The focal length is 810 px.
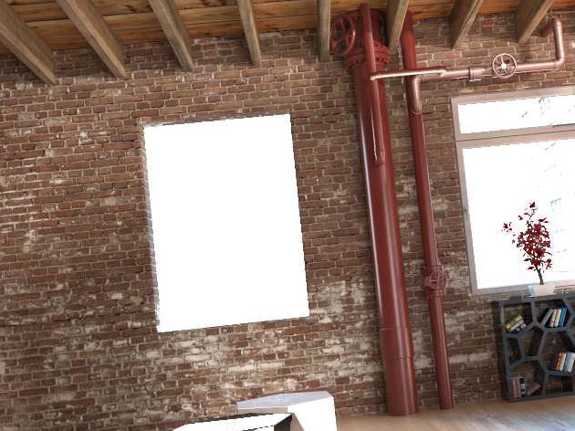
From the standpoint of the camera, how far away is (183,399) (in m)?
6.86

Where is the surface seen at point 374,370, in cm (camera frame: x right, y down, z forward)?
(75, 133, 682)

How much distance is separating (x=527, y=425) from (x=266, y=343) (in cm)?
238

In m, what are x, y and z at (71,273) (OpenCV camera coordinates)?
(-1.81, 0.49, 7.00)

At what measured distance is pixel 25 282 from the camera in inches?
276

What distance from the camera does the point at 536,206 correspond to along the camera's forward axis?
7.00 meters

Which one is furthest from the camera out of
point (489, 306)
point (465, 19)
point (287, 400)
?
point (489, 306)

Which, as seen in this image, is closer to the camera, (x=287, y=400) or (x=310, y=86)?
(x=287, y=400)

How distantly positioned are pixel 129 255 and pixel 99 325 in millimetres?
640

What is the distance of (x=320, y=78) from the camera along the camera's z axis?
7089 millimetres

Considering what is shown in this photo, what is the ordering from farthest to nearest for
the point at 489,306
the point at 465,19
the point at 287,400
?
the point at 489,306 → the point at 465,19 → the point at 287,400

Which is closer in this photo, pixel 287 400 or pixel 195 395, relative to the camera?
pixel 287 400

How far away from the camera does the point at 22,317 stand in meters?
6.98

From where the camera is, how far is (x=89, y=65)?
282 inches

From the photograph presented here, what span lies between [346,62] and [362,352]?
2.47 metres

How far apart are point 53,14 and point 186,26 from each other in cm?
104

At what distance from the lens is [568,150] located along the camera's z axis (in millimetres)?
7035

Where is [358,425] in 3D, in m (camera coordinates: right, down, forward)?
(0.57, 1.66, 6.30)

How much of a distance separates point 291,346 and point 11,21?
3.34 m

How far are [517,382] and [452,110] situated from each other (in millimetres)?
2431

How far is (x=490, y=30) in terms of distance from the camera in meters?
7.07

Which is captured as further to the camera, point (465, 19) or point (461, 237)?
point (461, 237)

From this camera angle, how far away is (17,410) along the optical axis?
6.90m
